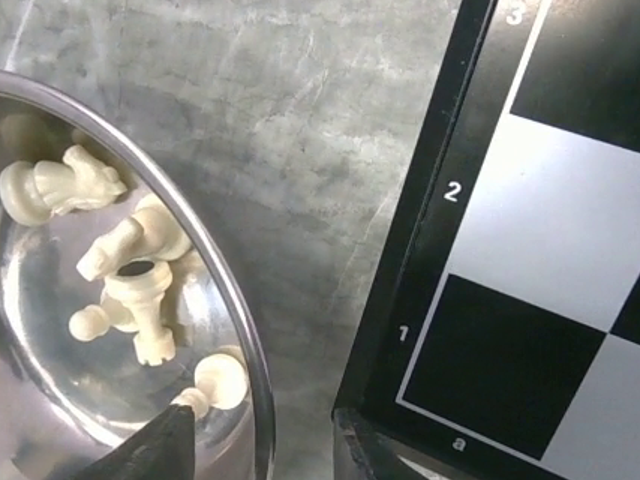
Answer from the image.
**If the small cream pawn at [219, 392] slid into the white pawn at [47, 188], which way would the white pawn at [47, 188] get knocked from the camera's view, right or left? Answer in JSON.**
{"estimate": "left"}

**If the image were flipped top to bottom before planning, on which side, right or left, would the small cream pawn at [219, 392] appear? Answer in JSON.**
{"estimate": "left"}

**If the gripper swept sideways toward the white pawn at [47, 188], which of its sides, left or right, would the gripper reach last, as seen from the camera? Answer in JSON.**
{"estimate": "left"}

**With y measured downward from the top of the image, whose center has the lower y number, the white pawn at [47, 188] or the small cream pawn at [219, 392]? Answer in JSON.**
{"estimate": "the white pawn"}

